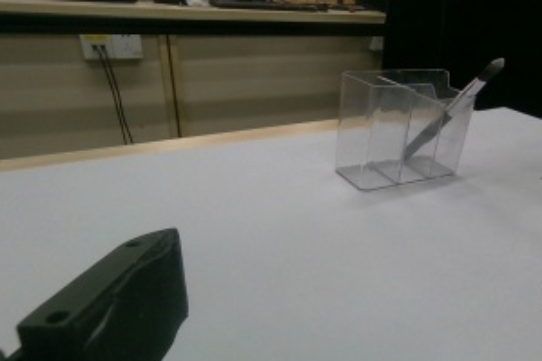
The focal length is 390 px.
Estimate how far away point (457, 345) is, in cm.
22.2
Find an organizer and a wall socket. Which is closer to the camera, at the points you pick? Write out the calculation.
Organizer: pixel (401, 135), depth: about 36.5 cm
Wall socket: pixel (120, 44), depth: about 125.9 cm
Compare the depths: 36.5 < 125.9
Closer to the camera: organizer
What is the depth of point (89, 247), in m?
0.276
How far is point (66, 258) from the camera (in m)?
0.264
